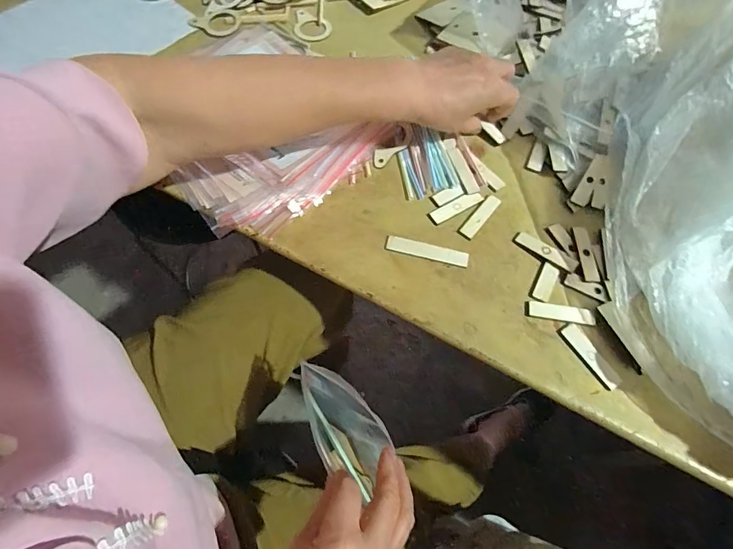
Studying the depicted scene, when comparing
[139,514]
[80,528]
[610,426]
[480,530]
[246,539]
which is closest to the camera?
[80,528]

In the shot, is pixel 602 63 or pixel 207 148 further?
pixel 602 63

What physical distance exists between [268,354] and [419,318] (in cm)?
18.8

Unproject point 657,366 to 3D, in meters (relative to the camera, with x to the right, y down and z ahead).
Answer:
(0.242, 0.076, 0.330)

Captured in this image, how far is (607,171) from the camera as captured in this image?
0.41 metres

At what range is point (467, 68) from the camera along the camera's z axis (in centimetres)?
36.4

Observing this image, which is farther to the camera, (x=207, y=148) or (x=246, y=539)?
(x=246, y=539)

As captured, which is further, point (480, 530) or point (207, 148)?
point (480, 530)

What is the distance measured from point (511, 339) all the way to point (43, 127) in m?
0.36

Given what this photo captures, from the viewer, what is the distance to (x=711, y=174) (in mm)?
321

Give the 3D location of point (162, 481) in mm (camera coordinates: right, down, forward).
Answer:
(-163, 165, 315)

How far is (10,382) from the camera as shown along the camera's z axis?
227 mm

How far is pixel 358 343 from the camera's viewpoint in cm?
112.0

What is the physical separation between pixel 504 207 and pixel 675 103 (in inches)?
6.71

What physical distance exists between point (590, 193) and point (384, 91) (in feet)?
0.78

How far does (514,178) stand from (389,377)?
75.8 centimetres

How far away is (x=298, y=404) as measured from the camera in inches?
40.08

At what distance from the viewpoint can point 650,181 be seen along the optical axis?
0.35 metres

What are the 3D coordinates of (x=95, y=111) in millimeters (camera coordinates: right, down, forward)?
(-166, -100, 243)

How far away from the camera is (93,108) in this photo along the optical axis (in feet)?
0.79

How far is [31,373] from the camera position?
241 mm

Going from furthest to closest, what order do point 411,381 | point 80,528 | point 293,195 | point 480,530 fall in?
point 411,381
point 480,530
point 293,195
point 80,528

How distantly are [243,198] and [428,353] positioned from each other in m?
0.81
